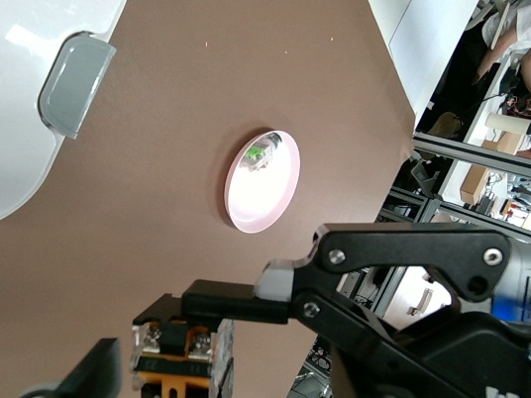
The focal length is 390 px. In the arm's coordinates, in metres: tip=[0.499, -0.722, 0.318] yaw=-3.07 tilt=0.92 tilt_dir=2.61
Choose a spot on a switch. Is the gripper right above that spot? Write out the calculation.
Switch: at (182, 367)
Spot straight below the gripper: (225, 363)
Offset right in the image ≈ -0.025 m
Offset up in the image ≈ 0.027 m
Image right, in the arm's axes = (cos(yaw), sin(yaw)) = (cos(-3.07), sin(-3.07)) = (-0.997, -0.072)
Image up, in the arm's axes = (-sin(yaw), cos(yaw)) = (0.072, -0.997)
Move = offset right × image right + offset up × image up = -0.025 × (-0.997, -0.072) + 0.027 × (0.072, -0.997) = (0.027, -0.025) m
New position = tip + move = (0.499, -0.722) + (0.027, -0.025) = (0.526, -0.747) m
Distance to move = √(0.027² + (-0.025)²) = 0.037 m
Lined up (within 0.02 m)? 0.037 ≥ 0.02, so no
